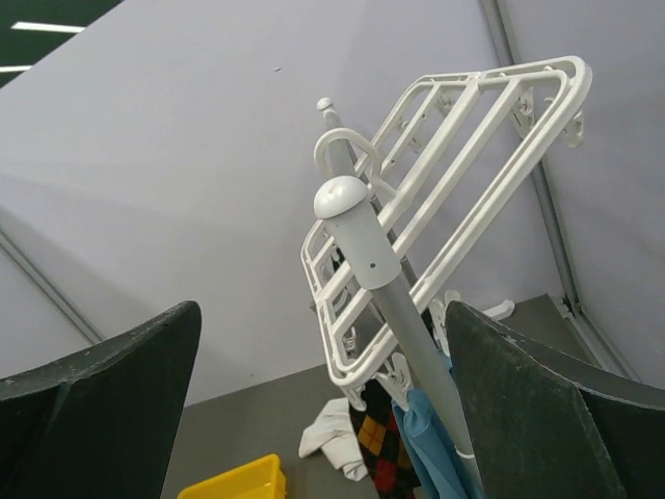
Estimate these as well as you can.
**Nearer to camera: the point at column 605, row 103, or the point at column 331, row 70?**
The point at column 605, row 103.

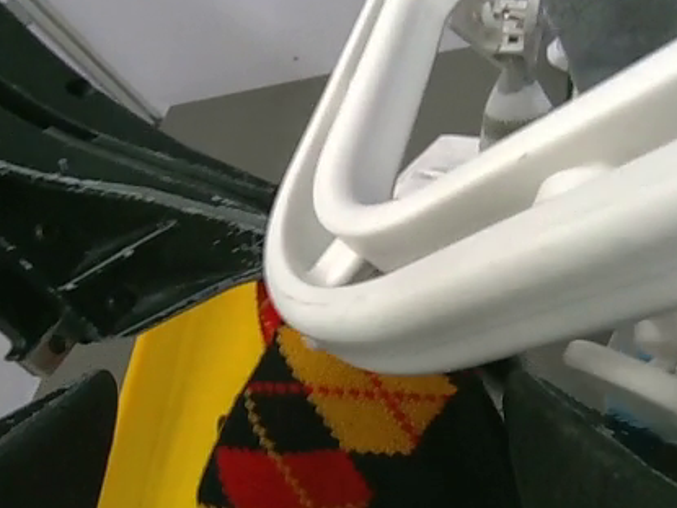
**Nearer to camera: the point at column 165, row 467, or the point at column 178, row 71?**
The point at column 165, row 467.

